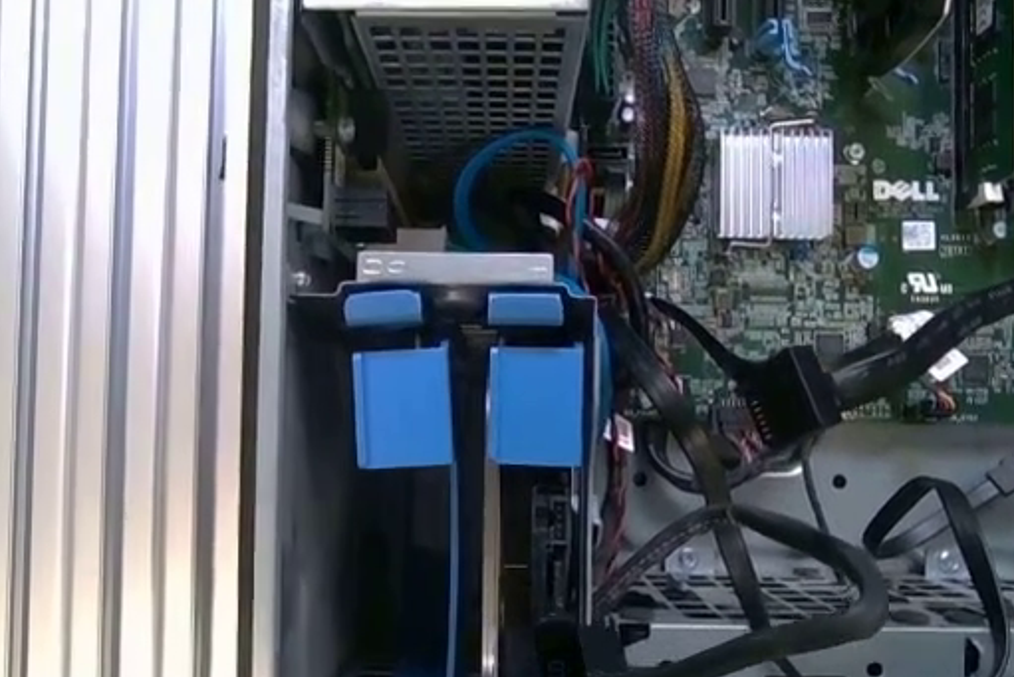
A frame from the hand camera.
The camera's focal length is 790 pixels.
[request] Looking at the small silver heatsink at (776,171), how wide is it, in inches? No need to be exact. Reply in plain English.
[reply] Edge to edge, the small silver heatsink at (776,171) spans 2 inches.
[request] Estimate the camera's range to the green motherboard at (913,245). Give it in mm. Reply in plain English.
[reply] The green motherboard at (913,245) is at a depth of 307 millimeters.
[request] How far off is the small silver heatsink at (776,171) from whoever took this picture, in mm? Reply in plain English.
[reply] The z-distance from the camera to the small silver heatsink at (776,171) is 301 millimeters.
